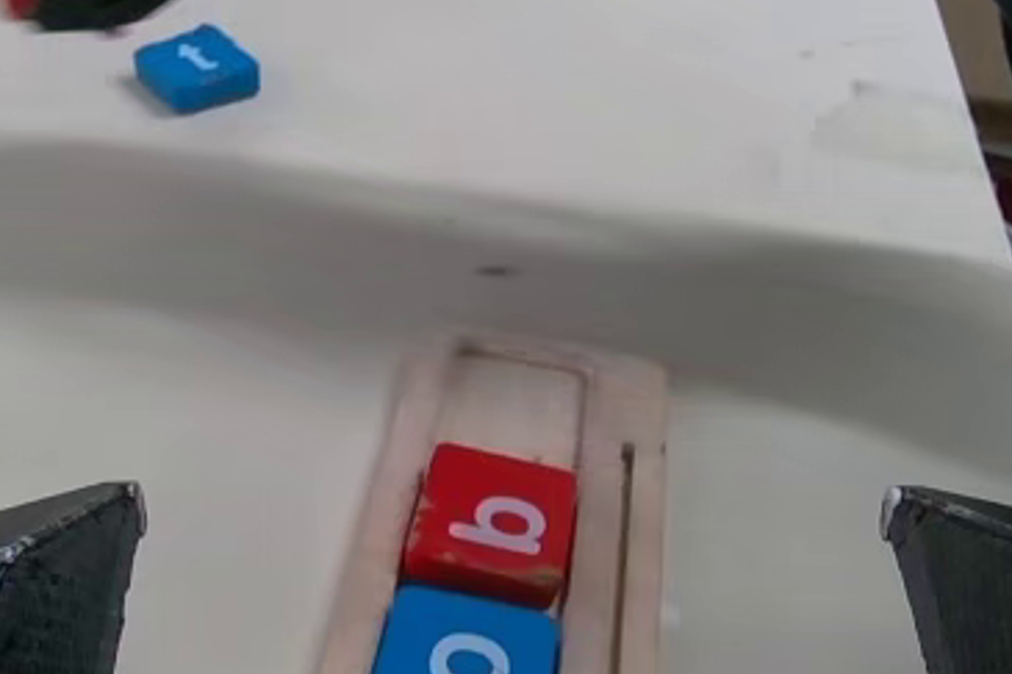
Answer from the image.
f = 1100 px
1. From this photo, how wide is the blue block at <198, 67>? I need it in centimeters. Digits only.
3.8
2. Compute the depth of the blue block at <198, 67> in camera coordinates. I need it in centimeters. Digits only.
34.4
